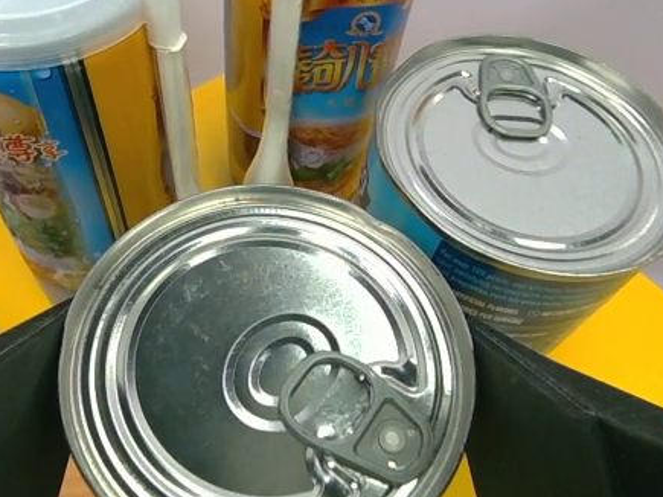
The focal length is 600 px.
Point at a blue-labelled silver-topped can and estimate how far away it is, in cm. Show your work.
Position in the image: (531, 180)
Endpoints: (413, 55), (629, 278)
Span in the image = sqrt((629 - 413)**2 + (278 - 55)**2) = 310 px
True span ~ 8.4 cm
Depth = focal length * true span / span in the image = 600 * 8.4 / 310 = 16.3 cm
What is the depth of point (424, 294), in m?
0.119
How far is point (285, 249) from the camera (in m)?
0.123
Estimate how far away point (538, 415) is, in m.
0.097
